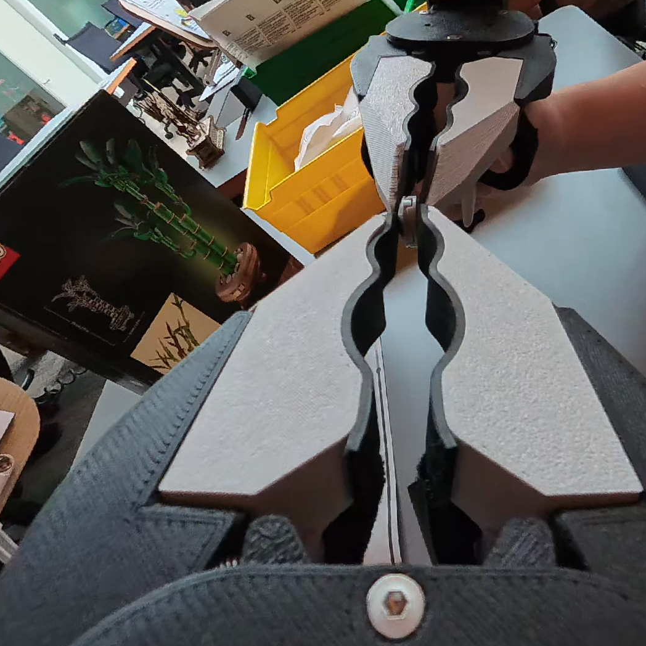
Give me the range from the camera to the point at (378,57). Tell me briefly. The camera is separated from the point at (378,57) by 21.5 centimetres.
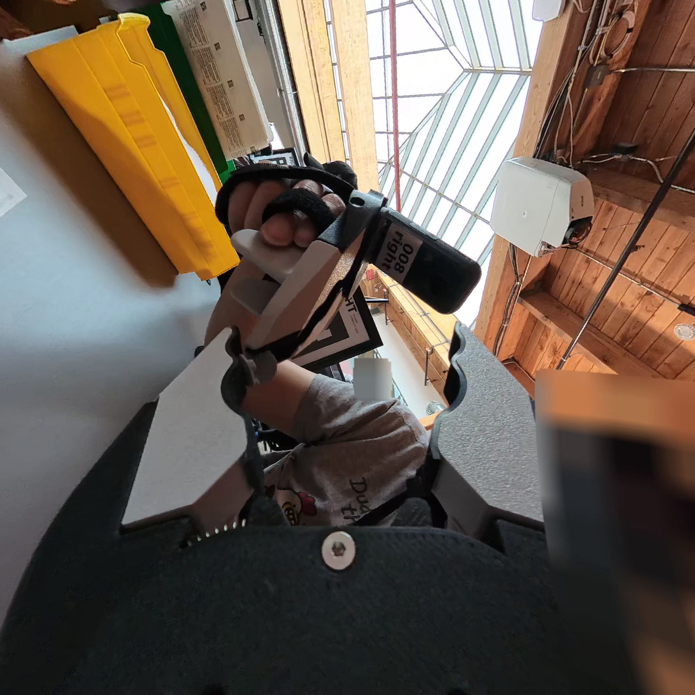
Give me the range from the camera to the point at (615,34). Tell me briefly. The camera is separated from the point at (615,34) by 185.0 centimetres.
